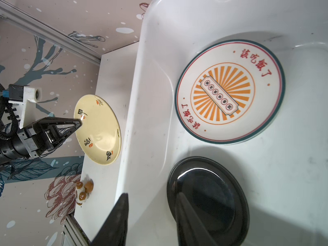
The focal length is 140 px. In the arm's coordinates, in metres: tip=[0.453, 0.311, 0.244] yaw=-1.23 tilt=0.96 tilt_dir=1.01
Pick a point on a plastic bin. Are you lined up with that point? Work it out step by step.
Plastic bin: at (147, 106)
Spot straight below the gripper: (226, 172)
Gap right in the picture ≈ -0.098 m
Gap up in the picture ≈ 0.111 m
Picture right, in the arm's axes = (cos(yaw), sin(yaw)) = (cos(-1.23), sin(-1.23)) = (0.334, -0.942)
Picture up, in the arm's axes = (-sin(yaw), cos(yaw)) = (0.942, 0.334)
Move = gap right * picture right + gap up * picture up = -0.098 * (0.334, -0.942) + 0.111 * (0.942, 0.334) = (0.072, 0.129) m
Target = tip + move = (0.453, 0.311) + (0.072, 0.129) = (0.525, 0.440) m
Distance to move = sqrt(0.072^2 + 0.129^2) = 0.148 m
Lined up (within 0.02 m)? 0.148 >= 0.02, so no
